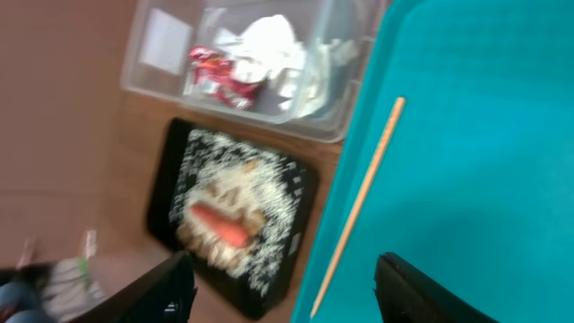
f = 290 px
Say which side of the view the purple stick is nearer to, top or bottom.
The stick is tan, not purple.
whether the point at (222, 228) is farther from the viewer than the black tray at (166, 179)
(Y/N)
N
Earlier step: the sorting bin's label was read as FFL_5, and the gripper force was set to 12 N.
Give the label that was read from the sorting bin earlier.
The sorting bin's label was read as FFL_5.
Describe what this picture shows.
A gripper's dark fingertips are over a teal surface with a thin tan stick on it, next to a black container of mixed items and a clear plastic bin holding red and white crumpled material.
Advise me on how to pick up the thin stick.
Grip it gently near its middle, across its length, so it doesn't snap or roll away.
